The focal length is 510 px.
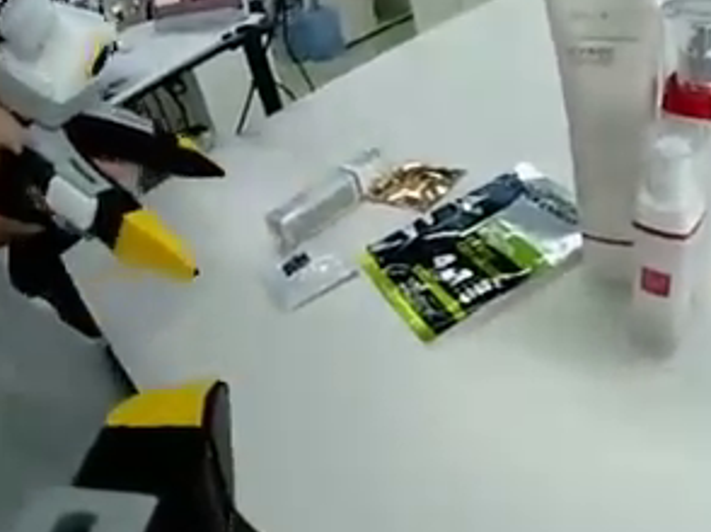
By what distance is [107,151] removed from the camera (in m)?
0.324

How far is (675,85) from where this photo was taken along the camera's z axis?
0.589 ft

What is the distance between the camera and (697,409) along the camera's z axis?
196 mm

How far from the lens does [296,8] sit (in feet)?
11.736

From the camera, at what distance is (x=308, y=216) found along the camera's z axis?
408mm

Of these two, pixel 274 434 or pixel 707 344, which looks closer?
pixel 707 344

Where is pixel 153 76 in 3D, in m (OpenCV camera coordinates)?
(-0.261, -0.214, 0.565)

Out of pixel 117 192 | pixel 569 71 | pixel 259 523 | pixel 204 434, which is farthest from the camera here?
pixel 117 192

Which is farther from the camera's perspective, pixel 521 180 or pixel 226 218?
pixel 226 218

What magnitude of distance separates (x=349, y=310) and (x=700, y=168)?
230 mm

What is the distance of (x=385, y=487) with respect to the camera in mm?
232

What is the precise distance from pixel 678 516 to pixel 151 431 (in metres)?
0.197

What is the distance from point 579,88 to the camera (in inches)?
8.43

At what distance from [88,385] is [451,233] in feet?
0.941

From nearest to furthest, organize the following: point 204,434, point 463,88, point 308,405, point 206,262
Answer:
point 204,434 → point 308,405 → point 206,262 → point 463,88

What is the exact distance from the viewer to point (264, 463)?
26.4 centimetres

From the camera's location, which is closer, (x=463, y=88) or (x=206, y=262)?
(x=206, y=262)

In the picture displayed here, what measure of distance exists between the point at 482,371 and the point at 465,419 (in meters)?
0.032

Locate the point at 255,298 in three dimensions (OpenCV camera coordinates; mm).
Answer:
(-76, 26, 379)

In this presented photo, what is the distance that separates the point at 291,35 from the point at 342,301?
3.644 metres

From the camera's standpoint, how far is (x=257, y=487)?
0.831 feet

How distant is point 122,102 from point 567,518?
0.583 meters

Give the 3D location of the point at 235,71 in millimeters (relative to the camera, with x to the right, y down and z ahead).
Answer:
(-559, -816, 2087)
